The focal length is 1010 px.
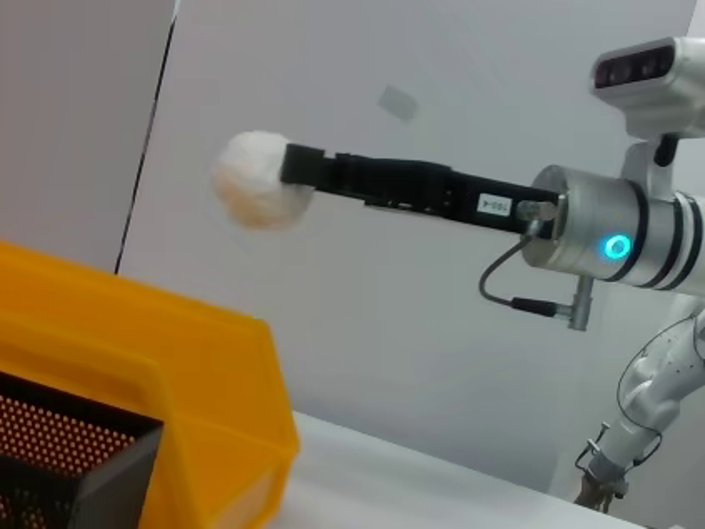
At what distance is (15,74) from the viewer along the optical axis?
69.2 cm

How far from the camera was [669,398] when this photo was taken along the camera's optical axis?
1.86 meters

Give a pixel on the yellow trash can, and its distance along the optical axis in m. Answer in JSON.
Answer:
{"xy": [130, 376], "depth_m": 0.409}

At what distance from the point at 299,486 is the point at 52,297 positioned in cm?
20.7

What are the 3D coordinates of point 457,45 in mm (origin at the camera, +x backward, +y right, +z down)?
(-811, 84, -174)

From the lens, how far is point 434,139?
2.692ft

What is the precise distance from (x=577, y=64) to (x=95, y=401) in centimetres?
53.8

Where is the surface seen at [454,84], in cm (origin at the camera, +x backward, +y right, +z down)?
(-81.4, 8.1, -14.4)

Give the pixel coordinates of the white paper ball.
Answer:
[255, 181]

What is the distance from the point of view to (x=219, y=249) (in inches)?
33.85

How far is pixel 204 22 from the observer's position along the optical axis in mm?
847

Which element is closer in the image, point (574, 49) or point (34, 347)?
point (34, 347)

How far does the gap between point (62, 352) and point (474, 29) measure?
49.8 cm

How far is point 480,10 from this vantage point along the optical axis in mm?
806

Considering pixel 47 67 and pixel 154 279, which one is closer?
pixel 47 67

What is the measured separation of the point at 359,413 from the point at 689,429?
1.88 meters

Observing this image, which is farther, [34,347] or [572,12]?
[572,12]

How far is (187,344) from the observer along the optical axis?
541 millimetres

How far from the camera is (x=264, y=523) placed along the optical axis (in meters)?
0.51
